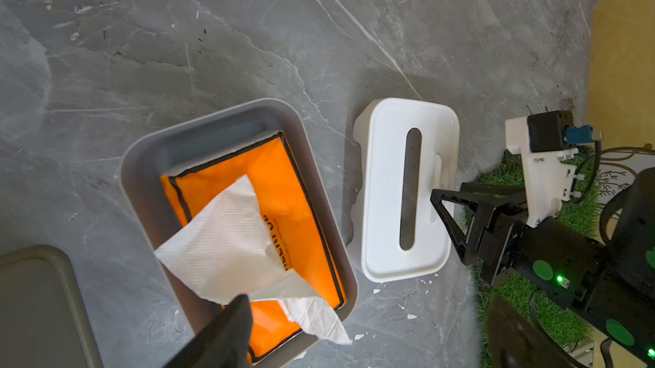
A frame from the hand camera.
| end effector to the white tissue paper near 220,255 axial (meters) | 0.070 |
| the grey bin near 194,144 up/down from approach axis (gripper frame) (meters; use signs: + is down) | 0.025 |
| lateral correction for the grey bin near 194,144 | left |
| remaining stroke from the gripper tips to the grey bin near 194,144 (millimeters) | 178 |
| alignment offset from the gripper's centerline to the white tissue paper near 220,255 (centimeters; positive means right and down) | [-9.1, 4.7] |
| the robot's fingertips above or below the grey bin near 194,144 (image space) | below |
